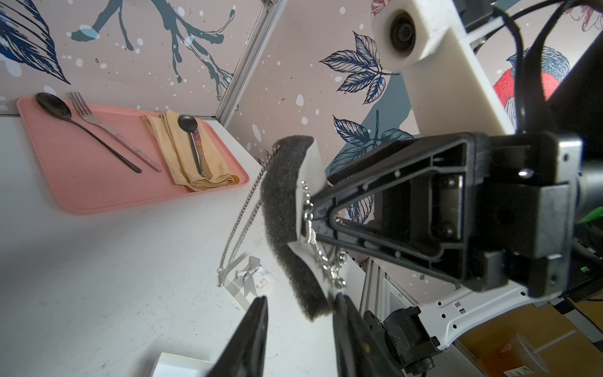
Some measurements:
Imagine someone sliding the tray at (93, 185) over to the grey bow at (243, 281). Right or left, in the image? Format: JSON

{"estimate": "right"}

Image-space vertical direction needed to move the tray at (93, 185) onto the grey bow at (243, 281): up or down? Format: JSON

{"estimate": "down"}

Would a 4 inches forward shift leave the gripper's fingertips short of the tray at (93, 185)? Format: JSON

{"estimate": true}

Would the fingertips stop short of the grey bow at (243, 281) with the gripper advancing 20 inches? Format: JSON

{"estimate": false}

